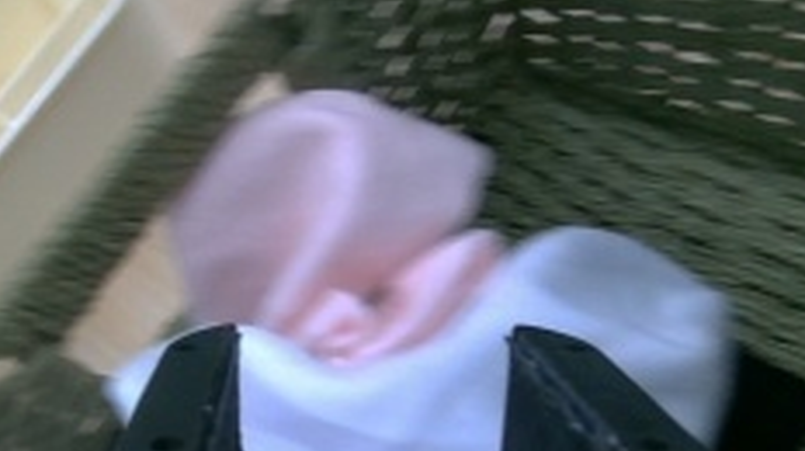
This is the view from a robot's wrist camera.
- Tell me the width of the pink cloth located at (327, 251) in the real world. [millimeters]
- 69 millimeters.
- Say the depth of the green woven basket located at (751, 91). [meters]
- 0.206 meters.
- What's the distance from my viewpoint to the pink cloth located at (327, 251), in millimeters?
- 165 millimeters.
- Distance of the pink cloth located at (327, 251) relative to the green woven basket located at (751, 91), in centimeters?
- 13.4 centimeters.
